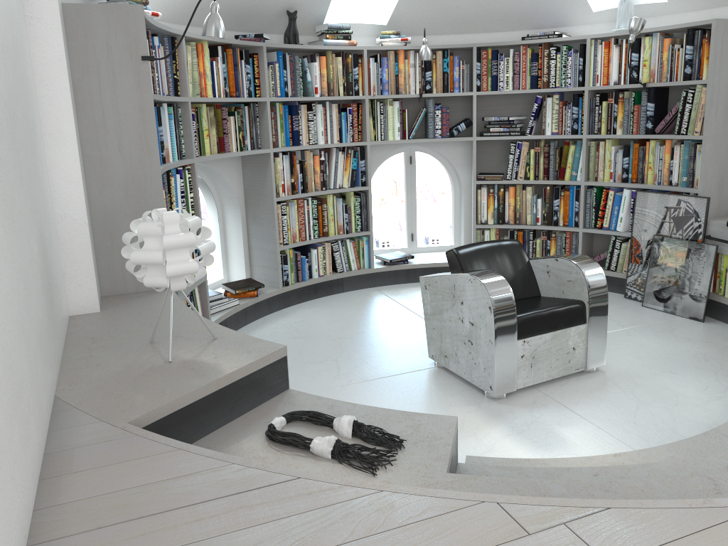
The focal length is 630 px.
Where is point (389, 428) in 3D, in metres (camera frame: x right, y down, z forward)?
(0.08, 0.57, 2.06)

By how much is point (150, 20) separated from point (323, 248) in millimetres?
2499

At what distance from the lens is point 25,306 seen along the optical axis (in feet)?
5.44

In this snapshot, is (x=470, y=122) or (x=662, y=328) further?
(x=470, y=122)

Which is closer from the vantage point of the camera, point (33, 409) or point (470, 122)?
point (33, 409)

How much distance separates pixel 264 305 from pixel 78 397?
294cm

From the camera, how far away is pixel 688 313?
452 centimetres

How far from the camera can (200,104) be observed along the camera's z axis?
4.23 metres

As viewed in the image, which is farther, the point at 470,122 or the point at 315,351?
the point at 470,122

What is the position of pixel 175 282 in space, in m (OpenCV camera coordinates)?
(-0.67, 0.10, 2.25)

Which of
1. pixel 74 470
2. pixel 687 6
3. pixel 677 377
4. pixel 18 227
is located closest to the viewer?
pixel 74 470

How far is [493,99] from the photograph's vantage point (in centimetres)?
564

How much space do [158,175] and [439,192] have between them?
30.2 metres

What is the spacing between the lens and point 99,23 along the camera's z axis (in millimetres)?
2869

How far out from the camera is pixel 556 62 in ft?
16.9

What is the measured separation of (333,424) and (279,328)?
8.63 ft

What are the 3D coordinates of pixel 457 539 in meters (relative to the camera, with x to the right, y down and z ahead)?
(0.19, 0.57, 1.26)

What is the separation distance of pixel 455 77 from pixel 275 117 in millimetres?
1599

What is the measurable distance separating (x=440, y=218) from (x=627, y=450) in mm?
30398

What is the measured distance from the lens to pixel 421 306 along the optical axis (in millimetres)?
5021

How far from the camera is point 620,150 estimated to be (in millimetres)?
4994

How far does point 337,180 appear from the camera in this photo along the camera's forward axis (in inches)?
210

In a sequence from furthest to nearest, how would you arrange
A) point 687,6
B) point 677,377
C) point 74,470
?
point 687,6 → point 677,377 → point 74,470
